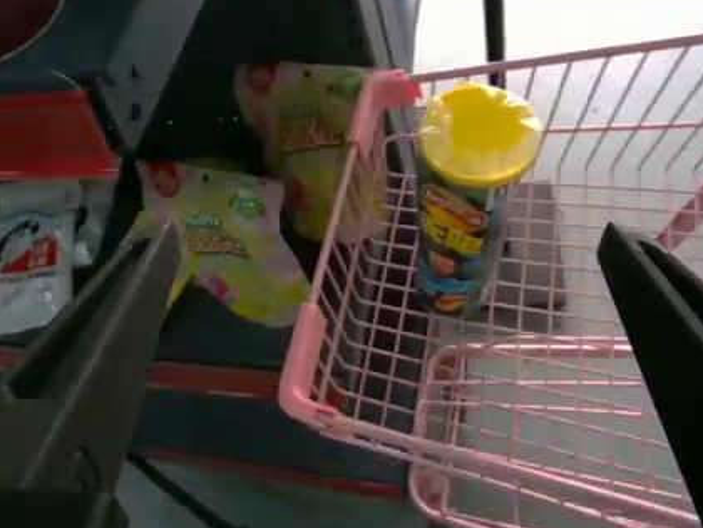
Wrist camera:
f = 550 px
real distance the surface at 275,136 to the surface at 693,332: 54.6 centimeters
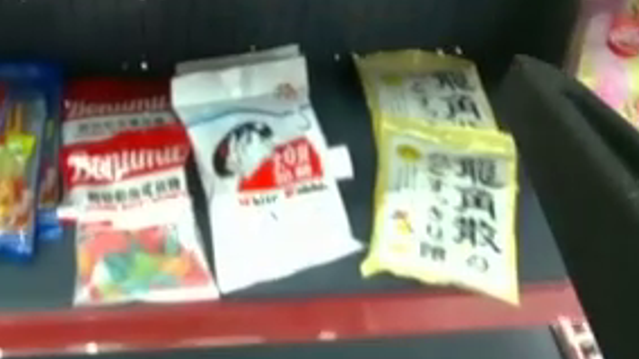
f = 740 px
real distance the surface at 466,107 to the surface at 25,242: 46.4 centimeters
